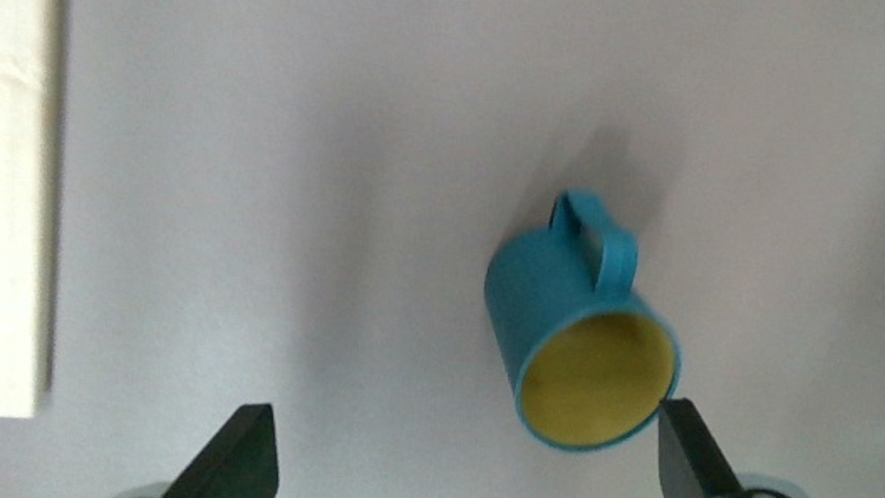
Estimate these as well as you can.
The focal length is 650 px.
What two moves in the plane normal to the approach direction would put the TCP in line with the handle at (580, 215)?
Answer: 46 mm right and 20 mm up.
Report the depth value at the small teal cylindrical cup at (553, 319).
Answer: ~284 mm.
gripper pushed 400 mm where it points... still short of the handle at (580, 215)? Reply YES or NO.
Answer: NO.
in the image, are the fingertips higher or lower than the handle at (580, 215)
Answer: Lower.
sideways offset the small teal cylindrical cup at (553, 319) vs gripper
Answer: 30 mm right.
